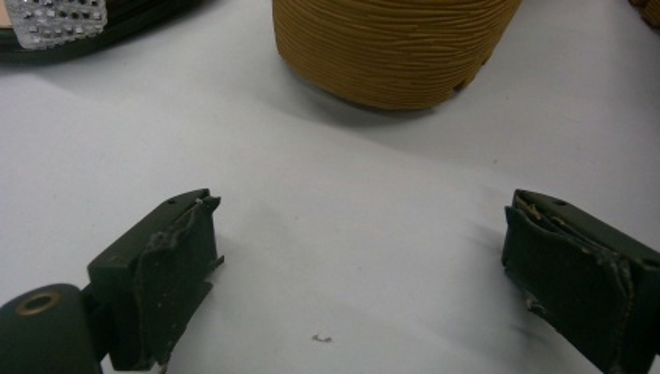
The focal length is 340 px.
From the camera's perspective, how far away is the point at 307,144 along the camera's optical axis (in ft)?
0.40

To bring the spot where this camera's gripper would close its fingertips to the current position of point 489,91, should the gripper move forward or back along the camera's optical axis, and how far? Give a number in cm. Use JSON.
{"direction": "forward", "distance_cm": 2.4}

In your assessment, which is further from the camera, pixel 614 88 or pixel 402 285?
pixel 614 88

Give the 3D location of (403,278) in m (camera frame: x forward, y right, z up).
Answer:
(0.098, 0.022, -0.027)

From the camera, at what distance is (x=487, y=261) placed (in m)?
0.10

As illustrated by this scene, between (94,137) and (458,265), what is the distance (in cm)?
13.5

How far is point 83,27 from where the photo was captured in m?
0.14

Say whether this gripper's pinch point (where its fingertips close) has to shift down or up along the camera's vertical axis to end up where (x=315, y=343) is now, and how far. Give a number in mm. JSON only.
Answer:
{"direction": "down", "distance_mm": 35}

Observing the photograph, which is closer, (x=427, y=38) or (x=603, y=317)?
(x=603, y=317)

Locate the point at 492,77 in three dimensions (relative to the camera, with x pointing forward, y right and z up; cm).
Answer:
(14.1, 6.8, 4.6)

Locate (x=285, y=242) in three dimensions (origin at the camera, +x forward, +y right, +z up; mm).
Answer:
(104, -13, -17)

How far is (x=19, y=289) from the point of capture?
0.317ft

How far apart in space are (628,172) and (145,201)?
0.541 feet

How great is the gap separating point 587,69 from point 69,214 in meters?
0.21

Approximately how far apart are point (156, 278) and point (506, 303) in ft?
0.29

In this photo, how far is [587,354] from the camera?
0.211 feet

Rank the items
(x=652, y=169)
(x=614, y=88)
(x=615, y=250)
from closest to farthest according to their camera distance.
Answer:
(x=615, y=250) → (x=652, y=169) → (x=614, y=88)

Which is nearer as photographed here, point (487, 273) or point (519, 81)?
point (487, 273)

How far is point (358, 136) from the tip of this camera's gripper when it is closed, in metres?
0.03

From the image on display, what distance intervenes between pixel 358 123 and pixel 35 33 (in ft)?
0.43

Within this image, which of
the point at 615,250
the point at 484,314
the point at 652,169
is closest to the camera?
the point at 615,250

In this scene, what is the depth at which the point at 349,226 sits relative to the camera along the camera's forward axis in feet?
0.35

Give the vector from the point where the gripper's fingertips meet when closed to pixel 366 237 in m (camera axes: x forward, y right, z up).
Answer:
(-0.008, 0.003, -0.009)

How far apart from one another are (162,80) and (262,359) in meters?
0.12

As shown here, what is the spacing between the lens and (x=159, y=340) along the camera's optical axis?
0.06 metres

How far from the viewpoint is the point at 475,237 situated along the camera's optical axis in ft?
0.34

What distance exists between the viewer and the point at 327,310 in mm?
94
